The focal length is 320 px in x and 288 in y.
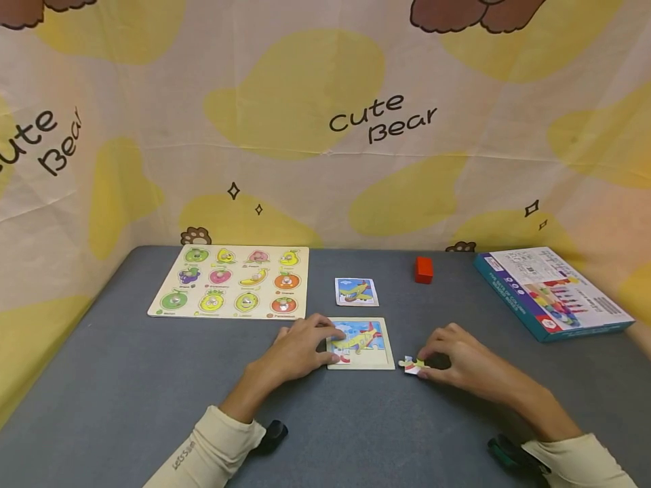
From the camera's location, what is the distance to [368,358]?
0.549m

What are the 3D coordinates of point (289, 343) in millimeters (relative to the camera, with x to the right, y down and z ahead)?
(-52, 160, 464)

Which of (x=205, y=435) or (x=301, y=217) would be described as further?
(x=301, y=217)

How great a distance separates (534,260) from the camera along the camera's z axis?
0.715 m

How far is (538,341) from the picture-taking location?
60.2 cm

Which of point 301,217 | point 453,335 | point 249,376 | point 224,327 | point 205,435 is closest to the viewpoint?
point 205,435

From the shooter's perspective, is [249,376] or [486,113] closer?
[249,376]

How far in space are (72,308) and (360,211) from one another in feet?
1.922

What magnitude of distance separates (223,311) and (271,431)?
261 mm

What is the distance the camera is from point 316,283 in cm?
68.9

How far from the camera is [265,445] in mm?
408

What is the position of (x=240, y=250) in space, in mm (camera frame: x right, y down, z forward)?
(-204, 17, 758)

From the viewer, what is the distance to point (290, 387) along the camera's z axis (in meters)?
0.502

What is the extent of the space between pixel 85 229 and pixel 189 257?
0.765 feet

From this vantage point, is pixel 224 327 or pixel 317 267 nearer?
pixel 224 327

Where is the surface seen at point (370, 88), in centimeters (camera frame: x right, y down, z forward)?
(7.3, -28.4, 53.0)

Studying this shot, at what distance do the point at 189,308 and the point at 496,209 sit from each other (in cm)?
69.0

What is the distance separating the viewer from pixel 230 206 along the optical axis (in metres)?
0.698

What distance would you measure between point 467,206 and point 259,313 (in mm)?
513

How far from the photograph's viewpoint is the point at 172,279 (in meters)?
0.665

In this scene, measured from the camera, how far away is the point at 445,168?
2.152 ft

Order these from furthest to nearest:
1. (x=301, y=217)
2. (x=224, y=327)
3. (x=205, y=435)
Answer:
(x=301, y=217), (x=224, y=327), (x=205, y=435)

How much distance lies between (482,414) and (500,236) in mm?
460
